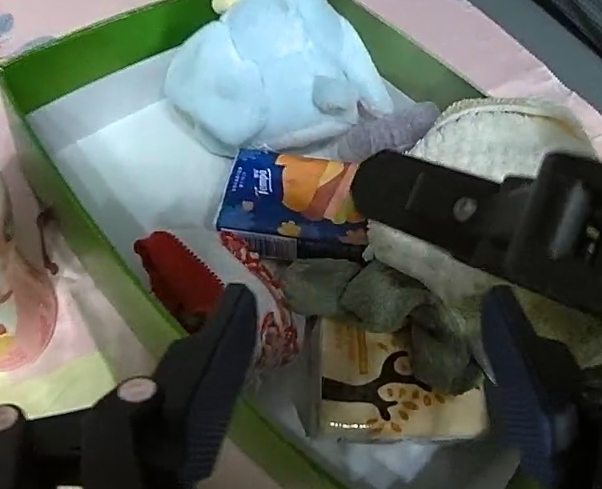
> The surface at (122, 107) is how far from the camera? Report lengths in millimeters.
roughly 256 millimetres
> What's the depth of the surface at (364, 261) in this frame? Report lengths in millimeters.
roughly 212 millimetres
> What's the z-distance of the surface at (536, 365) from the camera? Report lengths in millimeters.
roughly 79 millimetres
